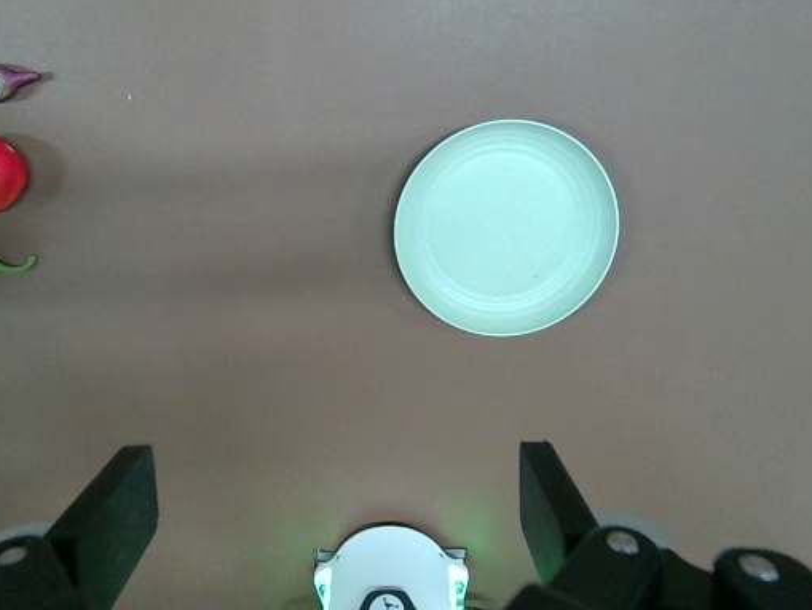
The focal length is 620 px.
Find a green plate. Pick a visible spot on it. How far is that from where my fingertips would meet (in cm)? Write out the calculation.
Where the fingertips would meet: at (337, 454), depth ≈ 16.4 cm
Green plate: at (508, 211), depth ≈ 63.4 cm
Ahead = object depth − fingertip depth = 63.4 − 16.4 = 47.0 cm
Right of the fingertips ≈ 14.4 cm
Down from the fingertips ≈ -7.8 cm
Straight-line distance = √(ahead² + right² + down²) = √(47.0² + 14.4² + (-7.8)²) = 49.8 cm
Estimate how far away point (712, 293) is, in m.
0.655
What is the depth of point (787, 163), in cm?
61.7
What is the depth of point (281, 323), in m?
0.679
